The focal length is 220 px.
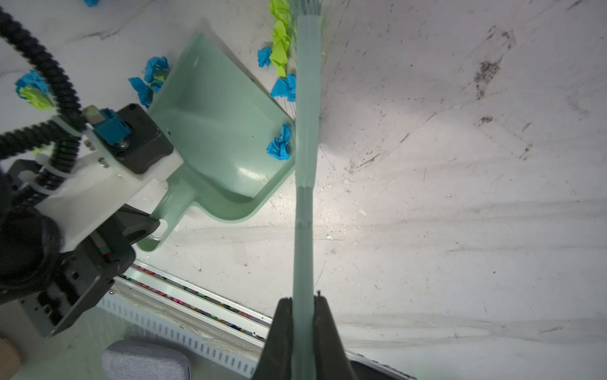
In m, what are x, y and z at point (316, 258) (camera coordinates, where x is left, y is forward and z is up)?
(-0.016, 0.266, -0.076)

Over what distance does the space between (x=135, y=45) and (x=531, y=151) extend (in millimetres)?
394

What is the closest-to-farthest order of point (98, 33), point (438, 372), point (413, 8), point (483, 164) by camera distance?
point (413, 8)
point (483, 164)
point (98, 33)
point (438, 372)

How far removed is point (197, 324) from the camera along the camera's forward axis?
343 millimetres

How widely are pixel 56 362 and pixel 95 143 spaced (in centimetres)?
64.2

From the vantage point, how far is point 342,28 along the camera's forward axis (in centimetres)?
18.9

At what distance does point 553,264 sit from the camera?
0.715ft

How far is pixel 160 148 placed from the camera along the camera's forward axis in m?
0.153

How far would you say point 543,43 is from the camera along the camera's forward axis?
16.8 cm

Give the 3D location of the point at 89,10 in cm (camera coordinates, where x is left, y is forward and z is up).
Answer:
(22.7, 22.5, 17.9)

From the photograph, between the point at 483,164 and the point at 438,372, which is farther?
the point at 438,372

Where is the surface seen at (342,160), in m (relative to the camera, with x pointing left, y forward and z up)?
(-0.040, 0.224, 0.029)

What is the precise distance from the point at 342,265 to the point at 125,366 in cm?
39.6

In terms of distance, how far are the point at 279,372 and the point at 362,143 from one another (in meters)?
0.190

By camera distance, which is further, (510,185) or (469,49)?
(510,185)

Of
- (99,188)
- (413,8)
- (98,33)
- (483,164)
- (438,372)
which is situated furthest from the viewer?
(438,372)

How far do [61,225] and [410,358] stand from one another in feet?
1.209

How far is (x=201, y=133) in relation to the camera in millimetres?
244

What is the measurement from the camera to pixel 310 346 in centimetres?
7.6

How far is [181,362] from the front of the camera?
0.351 meters

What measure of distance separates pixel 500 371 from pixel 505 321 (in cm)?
6.9

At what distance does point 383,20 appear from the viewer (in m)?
0.182

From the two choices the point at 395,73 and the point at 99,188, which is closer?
the point at 99,188
